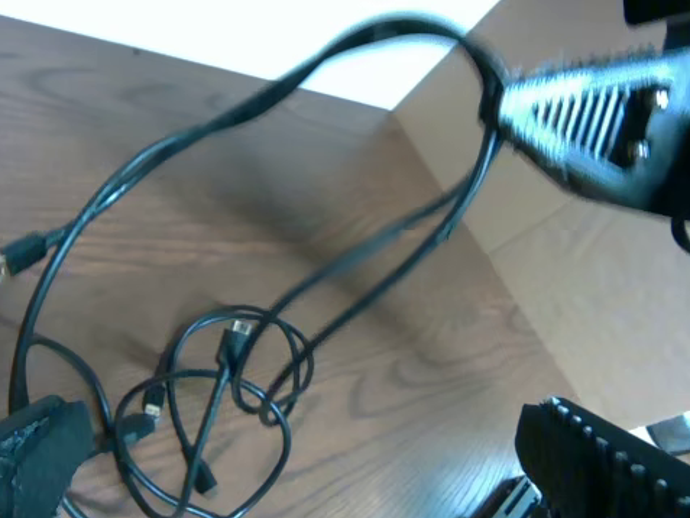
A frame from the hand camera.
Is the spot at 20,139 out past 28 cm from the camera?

yes

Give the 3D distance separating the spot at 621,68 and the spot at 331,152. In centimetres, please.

Roughly 66.0 cm.

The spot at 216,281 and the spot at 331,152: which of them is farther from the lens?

The spot at 331,152 lies farther out.

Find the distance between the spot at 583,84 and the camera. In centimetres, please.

Approximately 19.6 cm.

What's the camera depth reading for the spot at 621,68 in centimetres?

It's about 19.7 cm away.

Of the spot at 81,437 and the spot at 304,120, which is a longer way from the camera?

The spot at 304,120, it's more distant.

